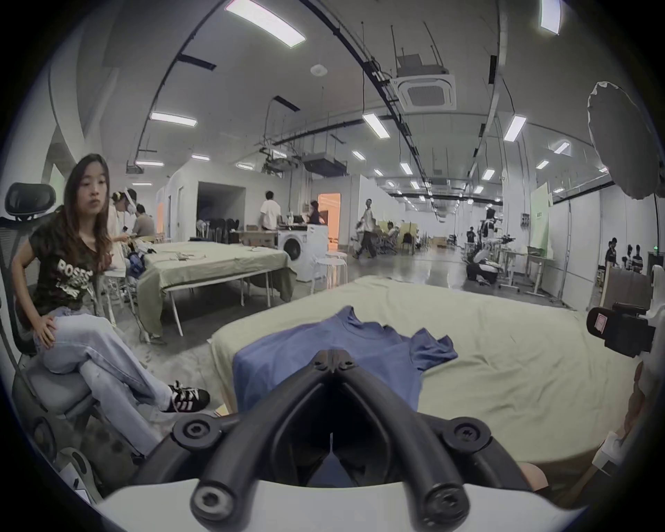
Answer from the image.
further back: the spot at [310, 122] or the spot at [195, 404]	spot at [310, 122]
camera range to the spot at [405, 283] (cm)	127
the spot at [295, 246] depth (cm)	290
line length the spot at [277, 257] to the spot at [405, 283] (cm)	111
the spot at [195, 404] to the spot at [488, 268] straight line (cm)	465
